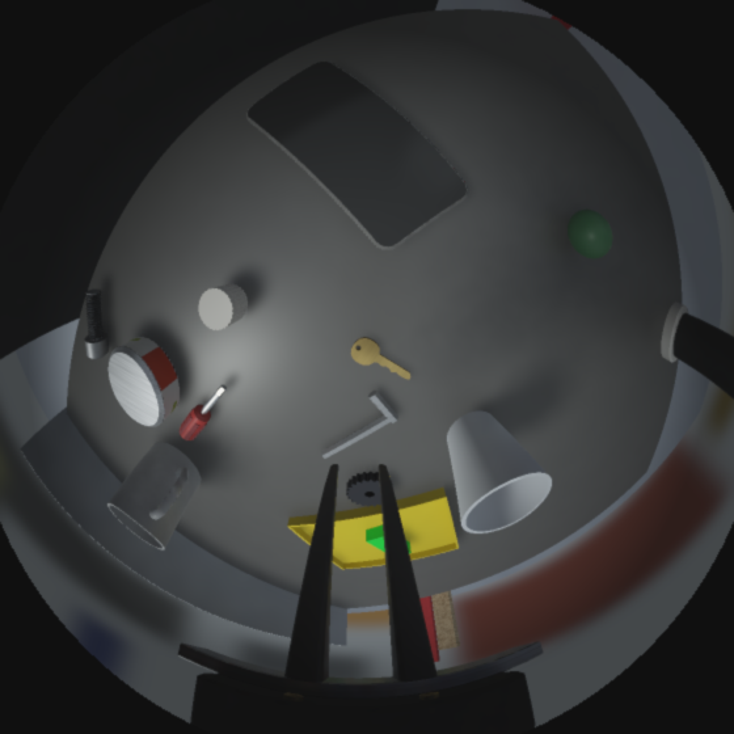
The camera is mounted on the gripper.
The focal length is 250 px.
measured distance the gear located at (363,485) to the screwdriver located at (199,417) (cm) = 16.7
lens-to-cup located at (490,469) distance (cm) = 13.5
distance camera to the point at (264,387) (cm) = 19.0
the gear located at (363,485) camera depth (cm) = 22.2
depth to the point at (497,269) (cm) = 15.2
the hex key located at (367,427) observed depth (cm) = 19.9
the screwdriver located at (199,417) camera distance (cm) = 18.4
